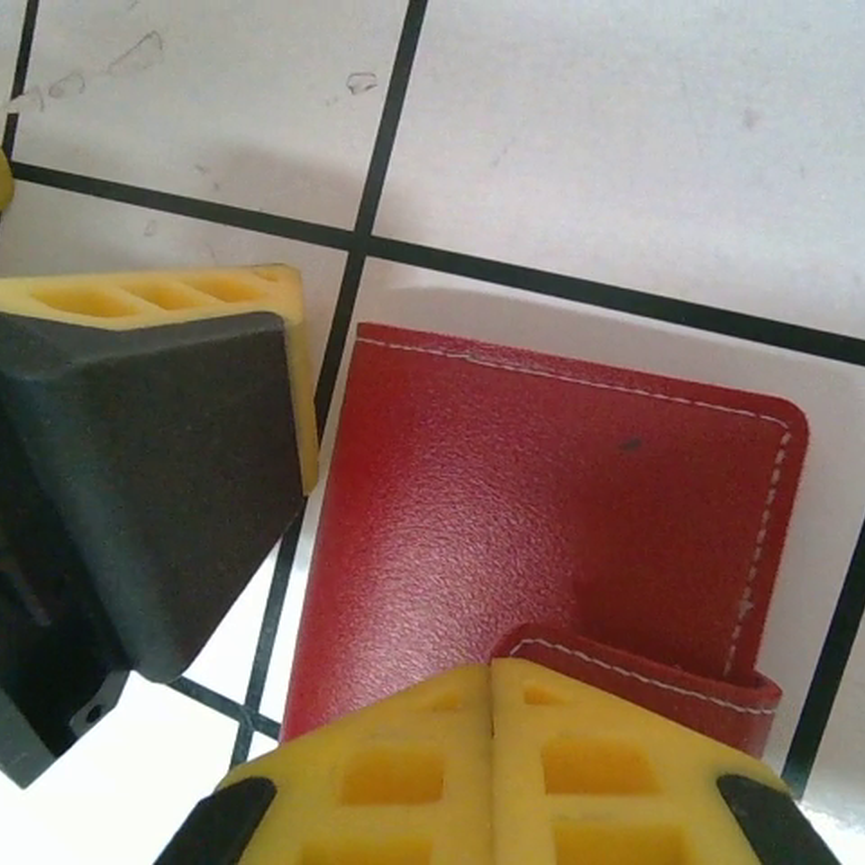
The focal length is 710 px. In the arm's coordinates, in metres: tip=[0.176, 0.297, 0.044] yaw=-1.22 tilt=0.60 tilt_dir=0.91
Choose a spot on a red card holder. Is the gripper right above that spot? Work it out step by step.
Red card holder: pixel (577, 518)
Going straight down, the gripper lands at: (558, 637)
Offset right in the image: about 0.010 m
Offset up in the image: about 0.023 m
Image right, in the arm's axes = (cos(yaw), sin(yaw)) = (cos(-1.22), sin(-1.22)) = (0.344, -0.939)
Image up, in the arm's axes = (-sin(yaw), cos(yaw)) = (0.939, 0.344)
Move = offset right * image right + offset up * image up = 0.010 * (0.344, -0.939) + 0.023 * (0.939, 0.344) = (0.025, -0.001) m
New position = tip + move = (0.176, 0.297) + (0.025, -0.001) = (0.201, 0.296) m
Length of the move = sqrt(0.025^2 + (-0.001)^2) = 0.025 m
Lined up (within 0.02 m)? 0.025 >= 0.02, so no
